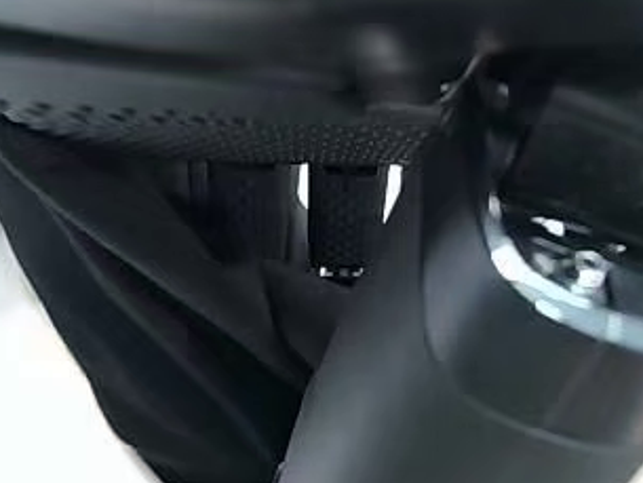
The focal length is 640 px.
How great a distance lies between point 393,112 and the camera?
77 millimetres

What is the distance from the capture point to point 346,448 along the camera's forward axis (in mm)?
66

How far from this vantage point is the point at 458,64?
64 mm

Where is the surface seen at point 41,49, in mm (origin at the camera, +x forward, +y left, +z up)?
(64, 27, 19)

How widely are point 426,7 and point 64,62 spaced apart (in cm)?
3.6

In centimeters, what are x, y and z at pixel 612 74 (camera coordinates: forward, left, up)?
(6.1, -2.7, 1.5)

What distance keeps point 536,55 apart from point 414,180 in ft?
0.06

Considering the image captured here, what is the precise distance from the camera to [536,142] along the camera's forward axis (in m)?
0.06

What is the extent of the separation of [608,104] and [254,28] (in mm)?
33

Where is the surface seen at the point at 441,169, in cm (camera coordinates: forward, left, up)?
(6.6, -1.2, 0.7)

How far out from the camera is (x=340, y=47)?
0.211 feet

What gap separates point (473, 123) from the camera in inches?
2.56

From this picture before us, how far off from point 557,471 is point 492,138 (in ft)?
0.11

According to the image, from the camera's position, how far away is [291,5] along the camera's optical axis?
5.9 centimetres

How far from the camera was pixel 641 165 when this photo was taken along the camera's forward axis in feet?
0.20

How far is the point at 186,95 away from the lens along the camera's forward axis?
0.07 metres

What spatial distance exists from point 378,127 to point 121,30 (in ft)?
0.11
